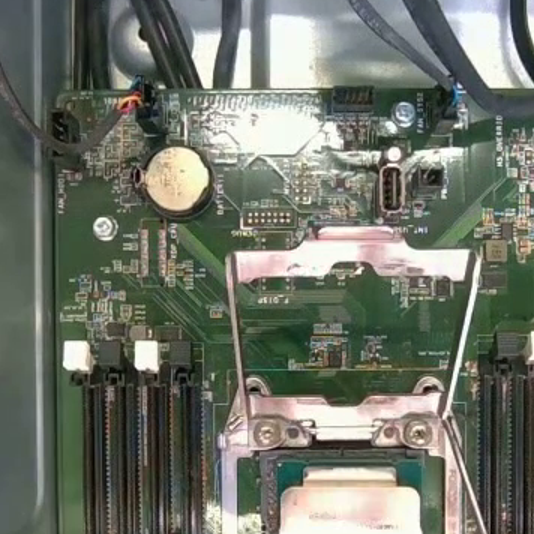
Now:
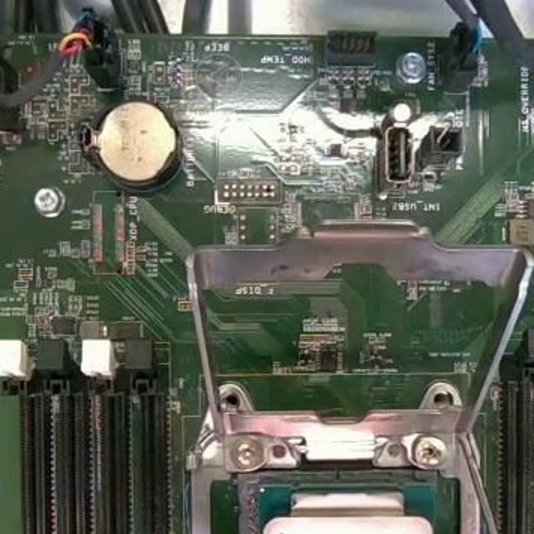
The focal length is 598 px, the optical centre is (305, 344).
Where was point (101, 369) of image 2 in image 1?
[150, 365]
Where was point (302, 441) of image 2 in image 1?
[312, 424]
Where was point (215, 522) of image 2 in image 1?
[240, 492]
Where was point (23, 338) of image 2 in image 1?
[86, 339]
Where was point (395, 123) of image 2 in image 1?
[388, 163]
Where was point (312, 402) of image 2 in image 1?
[321, 392]
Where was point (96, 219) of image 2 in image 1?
[143, 242]
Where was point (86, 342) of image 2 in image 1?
[138, 343]
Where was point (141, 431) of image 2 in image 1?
[180, 416]
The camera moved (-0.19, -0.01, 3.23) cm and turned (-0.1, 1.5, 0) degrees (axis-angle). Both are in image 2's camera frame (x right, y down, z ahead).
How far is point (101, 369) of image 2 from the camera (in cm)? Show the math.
Match in image 1: (150, 365)
Lens distortion: small
Corrected for the turn = (150, 365) rotated by (0.1, -1.5, 0) degrees = (133, 364)
Parallax in x = 133 − 101 = 32 px
Pixels from centre = 133 − 305 = -172 px
Depth = (focal length × move right − pixels from centre × move ahead) ÷ parallax = (598 × (-0.19) − (-172) × 3.23) ÷ 32 = (-113.62 − (-555.56)) ÷ 32 = 441.94 ÷ 32 = 13.8 cm
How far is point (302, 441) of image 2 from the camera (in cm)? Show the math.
Match in image 1: (312, 424)
Lens distortion: small
Corrected for the turn = (312, 424) rotated by (0.1, -1.5, 0) degrees = (296, 423)
Parallax in y = 423 − 441 = -18 px
Pixels from centre = 423 − 344 = 79 px
Depth = (focal length × move down − pixels from centre × move ahead) ÷ parallax = (598 × (-0.01) − 79 × 3.23) ÷ (-18) = (-5.98 − 255.17) ÷ (-18) = -261.15 ÷ (-18) = 14.5 cm
